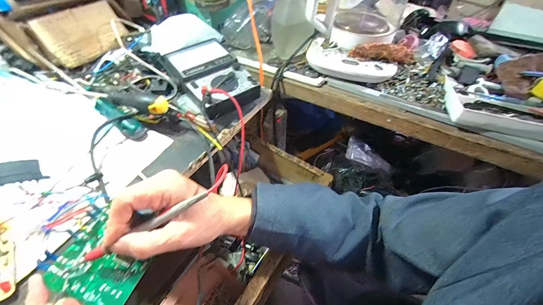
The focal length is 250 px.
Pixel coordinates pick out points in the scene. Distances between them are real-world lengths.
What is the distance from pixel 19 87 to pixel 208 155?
1.093 ft

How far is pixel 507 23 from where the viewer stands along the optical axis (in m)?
0.488

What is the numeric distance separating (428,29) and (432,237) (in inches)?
17.49

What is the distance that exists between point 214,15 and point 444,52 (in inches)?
18.37

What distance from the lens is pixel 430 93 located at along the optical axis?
442mm

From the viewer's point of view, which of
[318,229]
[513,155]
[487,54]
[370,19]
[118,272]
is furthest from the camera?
[370,19]

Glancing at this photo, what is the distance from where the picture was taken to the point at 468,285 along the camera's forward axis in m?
0.227

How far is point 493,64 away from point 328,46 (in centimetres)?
28.5

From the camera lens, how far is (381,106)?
44.6 cm

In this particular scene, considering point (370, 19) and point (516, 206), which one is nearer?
point (516, 206)

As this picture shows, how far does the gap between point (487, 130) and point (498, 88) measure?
0.095 meters

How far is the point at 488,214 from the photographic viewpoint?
253 millimetres

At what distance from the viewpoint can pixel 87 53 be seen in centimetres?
47.8

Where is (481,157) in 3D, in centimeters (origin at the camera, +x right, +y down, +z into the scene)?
(32.8, 0.8, 39.4)

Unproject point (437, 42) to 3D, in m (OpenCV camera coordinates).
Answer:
(0.307, -0.203, 0.469)

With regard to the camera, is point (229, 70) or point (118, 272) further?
point (229, 70)

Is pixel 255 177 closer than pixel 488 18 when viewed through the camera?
Yes

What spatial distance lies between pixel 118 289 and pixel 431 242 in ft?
1.122

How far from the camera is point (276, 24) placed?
1.694 feet

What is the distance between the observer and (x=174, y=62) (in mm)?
495

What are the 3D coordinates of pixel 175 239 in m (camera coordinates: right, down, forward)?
(-0.093, 0.084, 0.245)

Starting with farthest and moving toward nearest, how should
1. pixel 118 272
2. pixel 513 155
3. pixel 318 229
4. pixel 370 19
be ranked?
1. pixel 370 19
2. pixel 513 155
3. pixel 318 229
4. pixel 118 272

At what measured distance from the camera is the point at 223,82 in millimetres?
429
